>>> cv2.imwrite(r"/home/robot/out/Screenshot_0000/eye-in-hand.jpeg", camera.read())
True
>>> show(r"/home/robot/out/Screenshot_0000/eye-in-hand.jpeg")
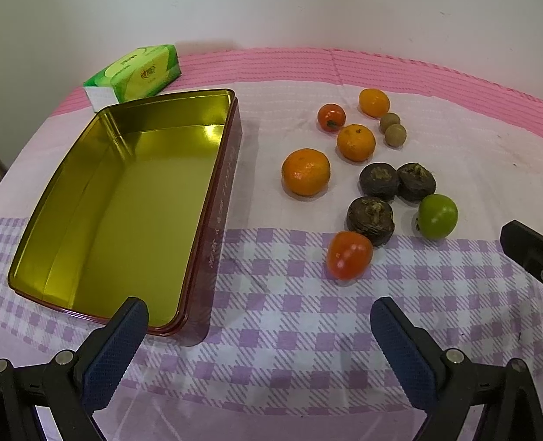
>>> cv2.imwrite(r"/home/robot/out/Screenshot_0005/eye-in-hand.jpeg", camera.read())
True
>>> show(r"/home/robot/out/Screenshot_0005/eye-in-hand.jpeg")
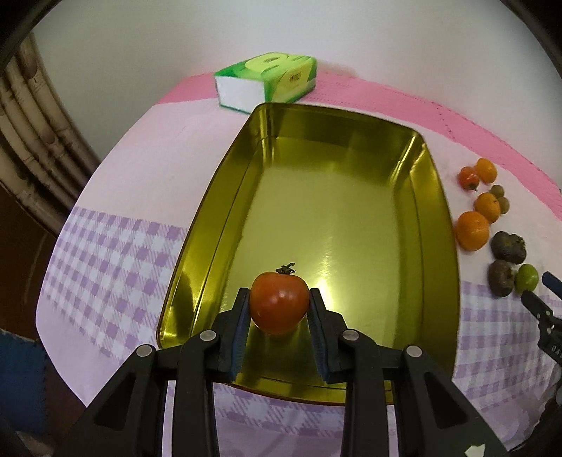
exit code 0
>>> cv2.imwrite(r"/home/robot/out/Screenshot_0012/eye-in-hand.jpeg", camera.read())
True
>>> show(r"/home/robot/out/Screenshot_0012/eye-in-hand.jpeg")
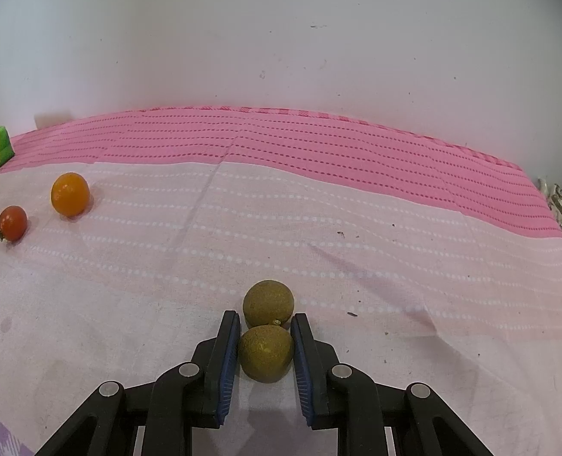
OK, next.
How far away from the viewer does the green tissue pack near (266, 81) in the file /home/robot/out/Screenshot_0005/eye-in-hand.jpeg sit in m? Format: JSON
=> {"result_m": 0.208}
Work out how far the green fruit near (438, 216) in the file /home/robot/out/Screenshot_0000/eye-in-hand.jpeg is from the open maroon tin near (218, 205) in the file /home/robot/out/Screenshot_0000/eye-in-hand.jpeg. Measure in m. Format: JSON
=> {"result_m": 0.168}
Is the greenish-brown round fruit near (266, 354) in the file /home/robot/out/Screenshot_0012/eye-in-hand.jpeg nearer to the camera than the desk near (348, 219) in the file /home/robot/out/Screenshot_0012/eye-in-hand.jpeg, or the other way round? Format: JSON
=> {"result": "greenish-brown round fruit"}
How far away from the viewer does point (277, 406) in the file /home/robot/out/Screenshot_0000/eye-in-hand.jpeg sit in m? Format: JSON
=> {"result_m": 0.138}
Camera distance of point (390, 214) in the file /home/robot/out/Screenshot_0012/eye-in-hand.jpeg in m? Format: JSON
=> {"result_m": 0.197}
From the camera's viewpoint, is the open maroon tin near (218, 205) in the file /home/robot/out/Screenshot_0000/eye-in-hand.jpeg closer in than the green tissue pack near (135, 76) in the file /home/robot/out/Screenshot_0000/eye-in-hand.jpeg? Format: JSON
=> {"result": true}
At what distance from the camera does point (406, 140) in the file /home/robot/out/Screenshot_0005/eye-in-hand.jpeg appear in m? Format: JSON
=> {"result_m": 0.186}
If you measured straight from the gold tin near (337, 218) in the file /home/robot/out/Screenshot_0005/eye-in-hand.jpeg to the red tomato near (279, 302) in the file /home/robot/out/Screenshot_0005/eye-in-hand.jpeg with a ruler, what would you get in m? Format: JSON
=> {"result_m": 0.103}
